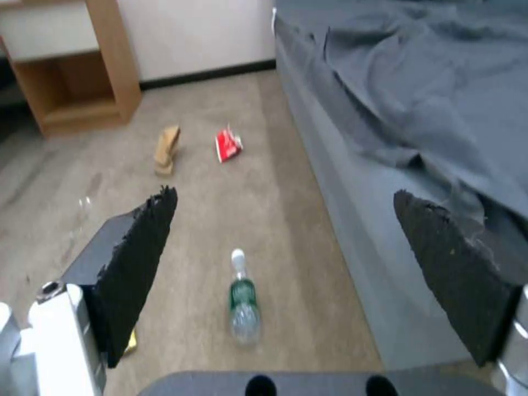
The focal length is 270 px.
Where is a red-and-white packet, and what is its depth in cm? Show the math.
Position in the image: (228, 144)
Edges: (216, 148), (240, 140)
Span in pixels = √((240 − 216)² + (148 − 140)²) = 25 px
Actual span ≈ 10.0 cm
Distance = focal length × actual span / span in pixels = 270 × 10.0 / 25 = 108.0 cm
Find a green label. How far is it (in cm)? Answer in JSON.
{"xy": [243, 300], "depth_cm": 53.5}
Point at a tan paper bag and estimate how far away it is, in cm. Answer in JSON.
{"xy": [167, 148], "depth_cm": 99.4}
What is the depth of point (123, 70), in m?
1.39
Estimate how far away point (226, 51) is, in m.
1.64
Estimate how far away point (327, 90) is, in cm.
59.0
